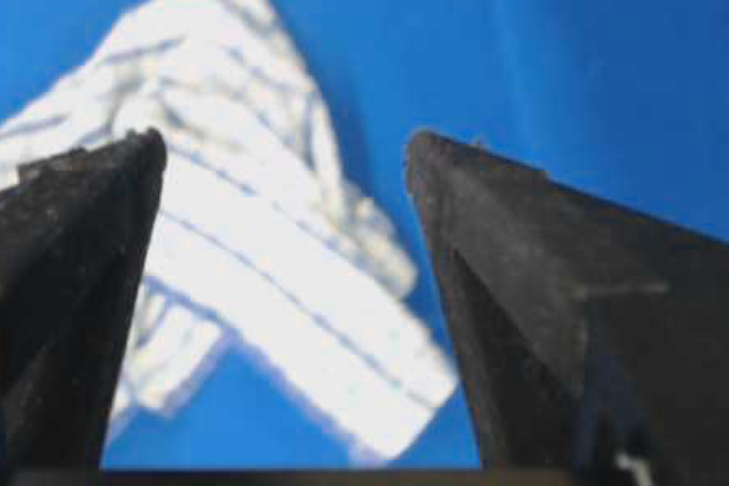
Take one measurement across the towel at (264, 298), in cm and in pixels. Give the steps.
Real size ≈ 21.1 cm
Edges: (62, 77), (403, 450)
Apparent size = √((403 - 62)² + (450 - 77)²) = 505 px
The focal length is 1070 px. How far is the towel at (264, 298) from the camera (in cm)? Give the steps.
Distance = focal length · real size / apparent size = 1070 · 21.1 / 505 = 44.7 cm
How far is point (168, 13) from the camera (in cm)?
46.8
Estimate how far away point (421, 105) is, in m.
0.48
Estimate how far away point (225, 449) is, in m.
0.44
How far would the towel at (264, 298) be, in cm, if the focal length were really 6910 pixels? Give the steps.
Distance = focal length · real size / apparent size = 6910 · 21.1 / 505 = 288.7 cm
